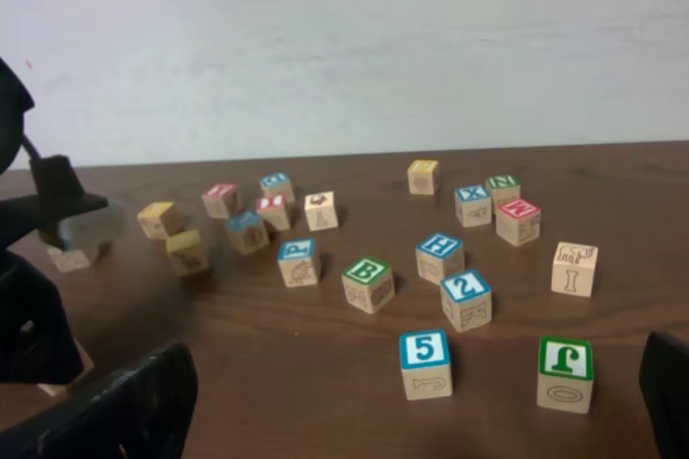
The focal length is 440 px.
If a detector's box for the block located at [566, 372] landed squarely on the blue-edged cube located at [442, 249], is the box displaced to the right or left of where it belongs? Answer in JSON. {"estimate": "left"}
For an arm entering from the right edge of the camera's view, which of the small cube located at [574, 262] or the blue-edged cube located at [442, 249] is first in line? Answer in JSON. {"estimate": "the small cube"}
